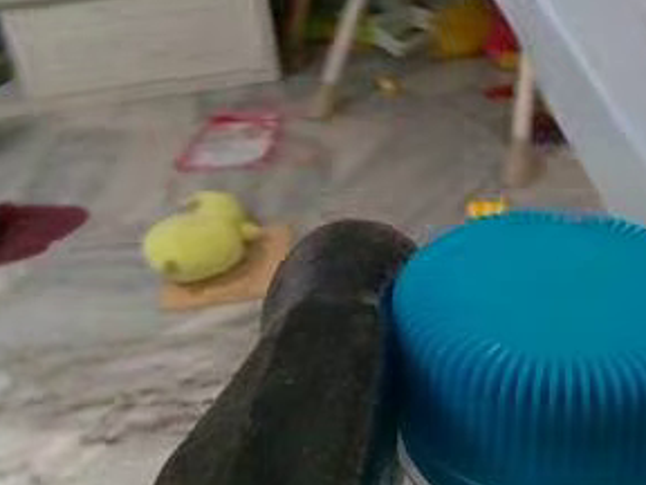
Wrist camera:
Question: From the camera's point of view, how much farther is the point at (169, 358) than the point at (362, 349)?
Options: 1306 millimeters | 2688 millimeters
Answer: 1306 millimeters

